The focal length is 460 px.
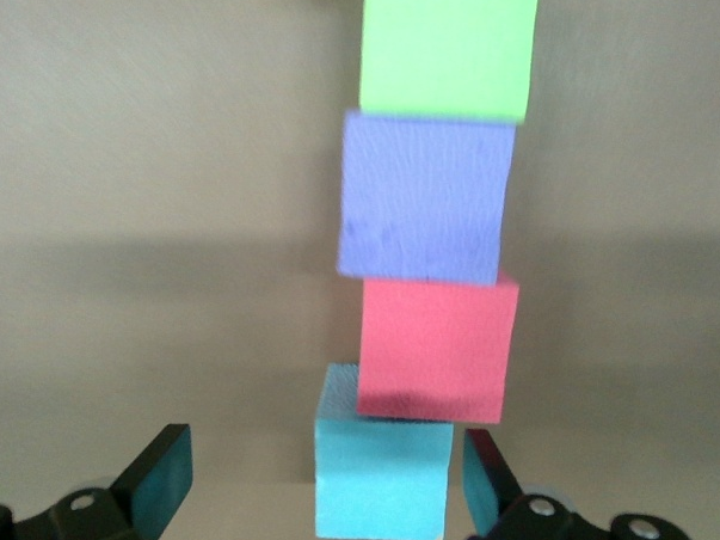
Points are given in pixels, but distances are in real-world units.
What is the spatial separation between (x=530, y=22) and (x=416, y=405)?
0.477ft

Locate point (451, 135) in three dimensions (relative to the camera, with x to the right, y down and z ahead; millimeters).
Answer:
(32, -46, 160)

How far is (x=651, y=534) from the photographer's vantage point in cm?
9.2

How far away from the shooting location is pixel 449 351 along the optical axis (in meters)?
0.179

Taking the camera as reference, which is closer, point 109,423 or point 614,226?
point 614,226

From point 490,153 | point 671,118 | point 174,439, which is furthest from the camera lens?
point 671,118

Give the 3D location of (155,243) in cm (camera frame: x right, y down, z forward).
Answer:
(-10.6, -1.4, 23.9)

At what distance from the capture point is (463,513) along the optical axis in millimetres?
272

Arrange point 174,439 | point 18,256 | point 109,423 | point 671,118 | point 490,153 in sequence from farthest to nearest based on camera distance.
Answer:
point 109,423 → point 18,256 → point 671,118 → point 490,153 → point 174,439

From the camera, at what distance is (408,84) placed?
0.163m

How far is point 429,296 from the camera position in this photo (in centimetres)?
17.4

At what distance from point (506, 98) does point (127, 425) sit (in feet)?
0.859

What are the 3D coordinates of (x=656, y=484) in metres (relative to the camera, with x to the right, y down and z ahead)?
(0.170, 0.123, 0.263)

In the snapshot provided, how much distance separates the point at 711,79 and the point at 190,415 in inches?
12.33

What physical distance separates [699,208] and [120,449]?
1.116 ft

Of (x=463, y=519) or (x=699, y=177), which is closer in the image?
(x=699, y=177)

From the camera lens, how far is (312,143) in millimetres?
225

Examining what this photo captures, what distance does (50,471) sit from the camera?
27.5 centimetres

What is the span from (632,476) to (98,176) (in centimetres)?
33.4

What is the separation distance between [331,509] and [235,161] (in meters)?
0.169

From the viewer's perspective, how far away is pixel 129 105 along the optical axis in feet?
0.733

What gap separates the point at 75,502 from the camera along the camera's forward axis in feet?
0.333

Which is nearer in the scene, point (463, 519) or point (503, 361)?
point (503, 361)
